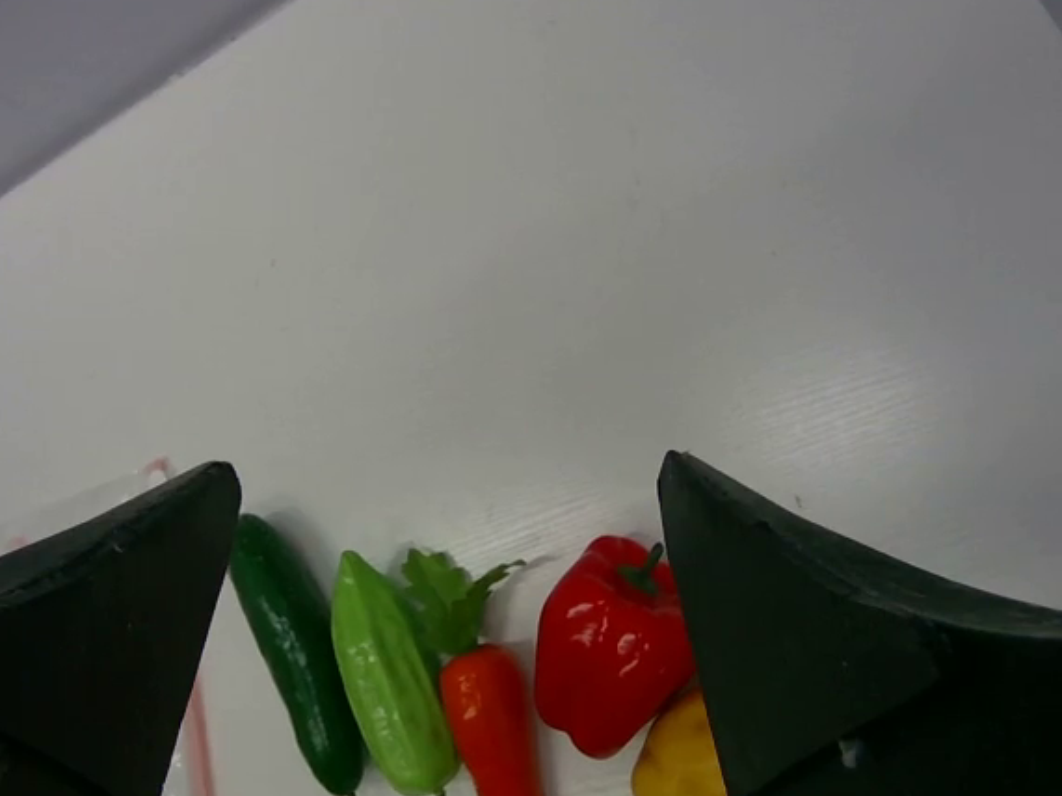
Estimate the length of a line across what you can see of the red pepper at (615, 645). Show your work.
Physical size ~ 6.6 cm
Edges: (555, 588), (669, 697)
Size in the image = sqrt((669 - 555)**2 + (697 - 588)**2) = 158 px
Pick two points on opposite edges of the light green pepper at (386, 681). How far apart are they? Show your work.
Physical size ~ 4.6 cm
Edges: (349, 693), (432, 667)
Size in the image = sqrt((432 - 349)**2 + (693 - 667)**2) = 87 px
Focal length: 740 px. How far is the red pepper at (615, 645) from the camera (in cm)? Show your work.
Depth = focal length * physical size / size in the image = 740 * 6.6 / 158 = 30.9 cm
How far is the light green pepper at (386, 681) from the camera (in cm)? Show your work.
Depth = focal length * physical size / size in the image = 740 * 4.6 / 87 = 39.1 cm
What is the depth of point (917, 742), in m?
0.064
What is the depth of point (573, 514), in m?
0.399
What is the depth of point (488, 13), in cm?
48.1
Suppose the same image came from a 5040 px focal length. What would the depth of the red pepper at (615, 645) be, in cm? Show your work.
Depth = focal length * physical size / size in the image = 5040 * 6.6 / 158 = 210.5 cm
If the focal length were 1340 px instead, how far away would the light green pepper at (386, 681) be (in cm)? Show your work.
Depth = focal length * physical size / size in the image = 1340 * 4.6 / 87 = 70.9 cm
